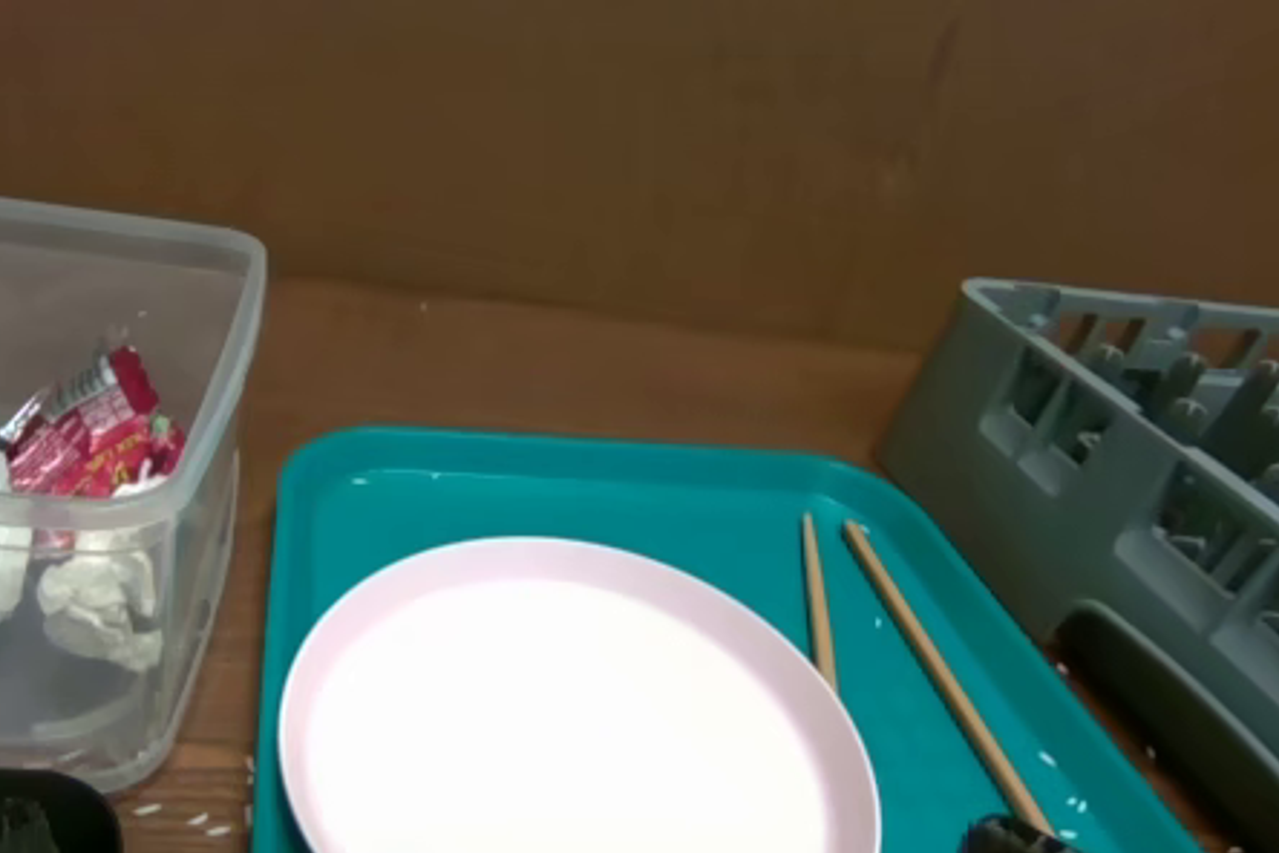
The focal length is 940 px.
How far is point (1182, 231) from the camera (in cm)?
63.2
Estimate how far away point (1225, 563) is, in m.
0.343
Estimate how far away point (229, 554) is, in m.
0.355
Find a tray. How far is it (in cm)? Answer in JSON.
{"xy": [396, 491], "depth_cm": 41.6}
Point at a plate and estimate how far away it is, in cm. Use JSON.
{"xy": [580, 788], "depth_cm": 29.8}
